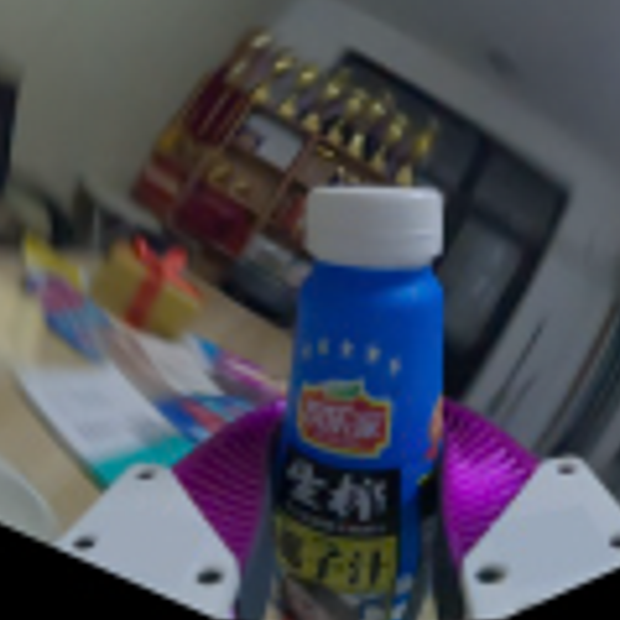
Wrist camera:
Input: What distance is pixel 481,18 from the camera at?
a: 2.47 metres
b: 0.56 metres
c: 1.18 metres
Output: a
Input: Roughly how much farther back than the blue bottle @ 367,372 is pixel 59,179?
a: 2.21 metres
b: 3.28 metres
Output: a
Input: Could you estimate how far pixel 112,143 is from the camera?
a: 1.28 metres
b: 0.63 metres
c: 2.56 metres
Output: c
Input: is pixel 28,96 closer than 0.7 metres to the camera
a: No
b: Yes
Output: a
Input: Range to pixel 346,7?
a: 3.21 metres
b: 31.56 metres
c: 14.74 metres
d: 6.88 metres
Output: a
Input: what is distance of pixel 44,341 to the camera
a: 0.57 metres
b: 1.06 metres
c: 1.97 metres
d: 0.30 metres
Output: a
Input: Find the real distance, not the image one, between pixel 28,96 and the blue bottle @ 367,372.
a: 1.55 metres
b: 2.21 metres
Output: b
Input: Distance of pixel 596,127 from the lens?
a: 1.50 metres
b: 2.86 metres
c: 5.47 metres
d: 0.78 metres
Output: b
